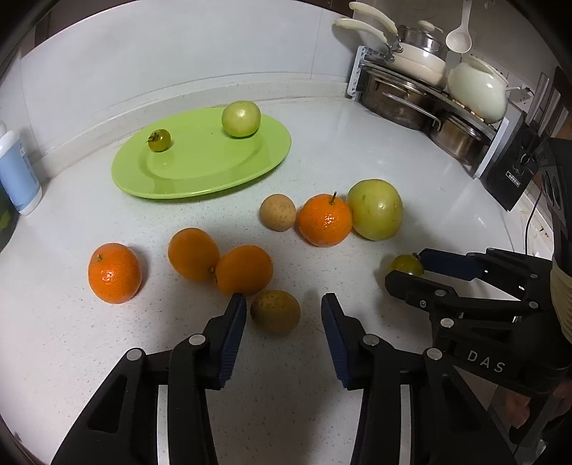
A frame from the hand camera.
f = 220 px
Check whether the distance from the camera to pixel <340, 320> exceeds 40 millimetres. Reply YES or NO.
YES.
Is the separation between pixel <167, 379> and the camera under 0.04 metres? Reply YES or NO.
NO.
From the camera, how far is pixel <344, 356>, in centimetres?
7.1 centimetres.
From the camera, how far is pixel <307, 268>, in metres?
0.159 metres.
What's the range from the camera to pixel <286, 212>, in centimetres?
16.2 centimetres.
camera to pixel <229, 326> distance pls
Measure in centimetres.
8.5 centimetres.
